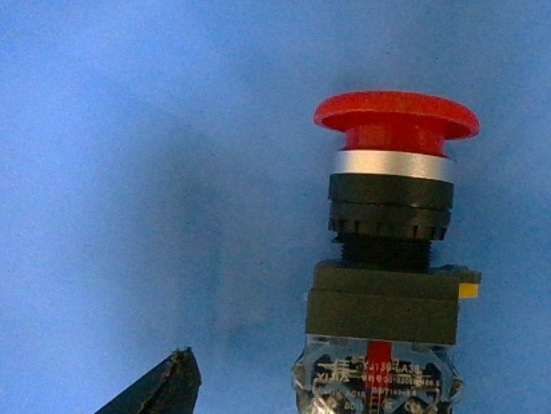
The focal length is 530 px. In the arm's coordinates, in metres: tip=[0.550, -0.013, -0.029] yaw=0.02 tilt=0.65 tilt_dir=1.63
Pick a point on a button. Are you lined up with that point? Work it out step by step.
Button: at (387, 283)
Where the gripper would land if lowered vertically: (398, 351)
Offset right in the image: about -0.003 m
Offset up in the image: about 0.014 m
Image right, in the arm's axes = (cos(yaw), sin(yaw)) = (cos(0.02), sin(0.02)) = (1.000, 0.020)
Image up, in the arm's axes = (-sin(yaw), cos(yaw)) = (-0.020, 1.000)
Move = offset right * image right + offset up * image up = -0.003 * (1.000, 0.020) + 0.014 * (-0.020, 1.000) = (-0.003, 0.014) m
New position = tip + move = (0.550, -0.013) + (-0.003, 0.014) = (0.547, 0.001) m
Length of the move = sqrt((-0.003)^2 + 0.014^2) = 0.014 m
Lined up (within 0.02 m)? 0.014 < 0.02, so yes
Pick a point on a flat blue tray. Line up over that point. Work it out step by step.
Flat blue tray: at (88, 183)
Where the gripper would land if lowered vertically: (398, 351)
Offset right in the image: about -0.084 m
Offset up in the image: about 0.042 m
Image right, in the arm's axes = (cos(yaw), sin(yaw)) = (cos(0.02), sin(0.02)) = (1.000, 0.020)
Image up, in the arm's axes = (-sin(yaw), cos(yaw)) = (-0.020, 1.000)
Move = offset right * image right + offset up * image up = -0.084 * (1.000, 0.020) + 0.042 * (-0.020, 1.000) = (-0.085, 0.040) m
New position = tip + move = (0.550, -0.013) + (-0.085, 0.040) = (0.465, 0.027) m
Length of the move = sqrt((-0.085)^2 + 0.040^2) = 0.094 m
Already lined up (within 0.02 m)? 0.094 >= 0.02, so no
